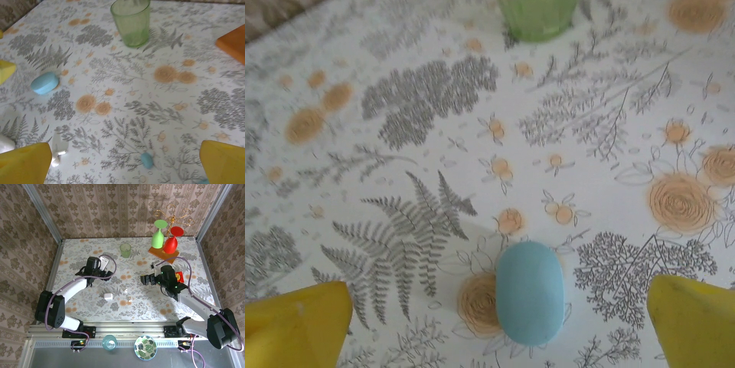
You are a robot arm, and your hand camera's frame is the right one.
Could a parallel gripper set to 1 in close around the closed blue case located at (531, 292)? Return a boolean. False
Actual length of the closed blue case located at (531, 292), please. In inches, please. Just the number. 2
